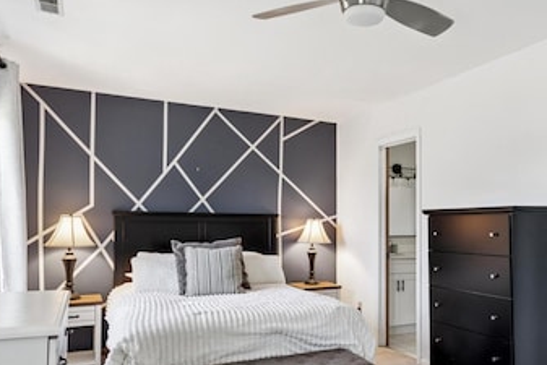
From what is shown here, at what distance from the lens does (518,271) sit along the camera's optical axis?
2775 mm

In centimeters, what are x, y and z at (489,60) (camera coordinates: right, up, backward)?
(159, 89, -354)

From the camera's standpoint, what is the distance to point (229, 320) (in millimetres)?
3007

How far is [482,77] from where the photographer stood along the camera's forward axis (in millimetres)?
3647

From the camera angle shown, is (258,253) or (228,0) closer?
(228,0)

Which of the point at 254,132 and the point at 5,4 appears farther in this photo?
the point at 254,132

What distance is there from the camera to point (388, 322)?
497 cm

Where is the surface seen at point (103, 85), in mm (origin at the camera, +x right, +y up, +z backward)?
(-1454, 830, -4677)

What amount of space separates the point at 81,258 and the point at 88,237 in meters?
0.29

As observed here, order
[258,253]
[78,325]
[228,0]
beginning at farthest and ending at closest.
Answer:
[258,253] > [78,325] > [228,0]

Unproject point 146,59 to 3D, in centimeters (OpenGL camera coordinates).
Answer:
(-89, 88, -385)

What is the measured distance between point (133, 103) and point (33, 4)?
2.09 meters

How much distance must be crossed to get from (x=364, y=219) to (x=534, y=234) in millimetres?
2377

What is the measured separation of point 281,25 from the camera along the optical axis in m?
3.08

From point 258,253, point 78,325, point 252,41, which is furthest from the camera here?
point 258,253

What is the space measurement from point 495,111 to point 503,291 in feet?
4.60

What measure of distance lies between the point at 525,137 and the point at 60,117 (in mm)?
3961

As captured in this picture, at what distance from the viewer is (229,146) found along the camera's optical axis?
5.35 metres

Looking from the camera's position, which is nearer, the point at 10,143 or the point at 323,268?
the point at 10,143

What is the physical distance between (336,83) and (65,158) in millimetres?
2557

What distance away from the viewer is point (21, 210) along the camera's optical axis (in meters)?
3.71

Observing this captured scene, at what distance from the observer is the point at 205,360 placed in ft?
9.49

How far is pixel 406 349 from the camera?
187 inches
